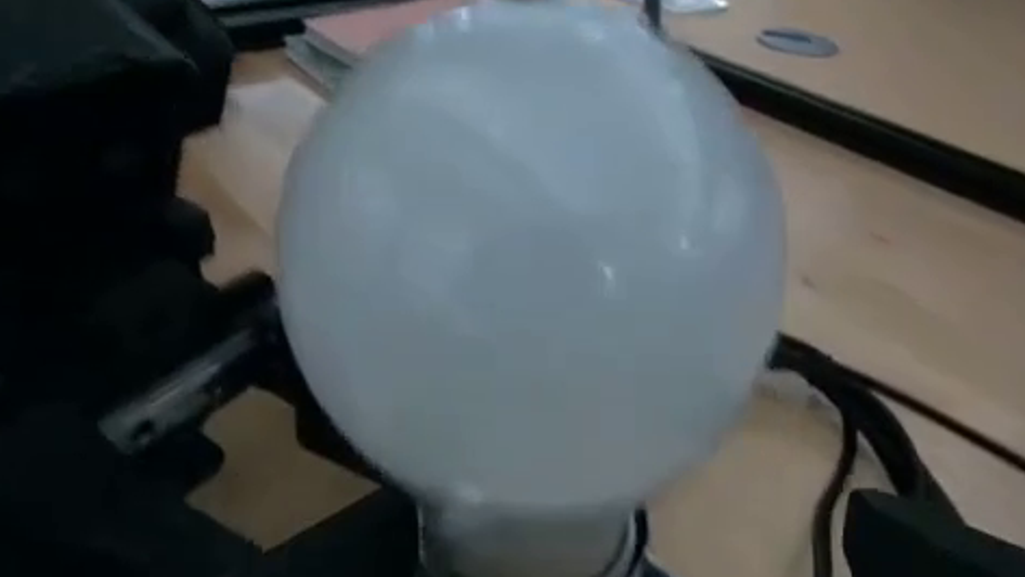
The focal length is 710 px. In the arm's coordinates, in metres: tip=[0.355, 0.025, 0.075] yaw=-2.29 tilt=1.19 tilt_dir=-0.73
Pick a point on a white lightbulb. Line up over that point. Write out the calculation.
White lightbulb: at (532, 272)
Going straight down, the gripper lands at: (638, 503)
Error right in the image ≈ -0.016 m
Error up in the image ≈ -0.009 m (measured parallel to the ground, though from here the point appears above the landing spot)
Image right, in the arm's axes = (cos(yaw), sin(yaw)) = (cos(-2.29), sin(-2.29)) = (-0.659, -0.752)
Image up, in the arm's axes = (-sin(yaw), cos(yaw)) = (0.752, -0.659)
Move = error right · image right + error up · image up = -0.016 · (-0.659, -0.752) + (-0.009) · (0.752, -0.659) = (0.004, 0.018) m
New position = tip + move = (0.355, 0.025) + (0.004, 0.018) = (0.359, 0.043) m
Length of the move = √(0.004² + 0.018²) = 0.018 m
Already lined up (within 0.02 m)? 0.018 < 0.02, so yes
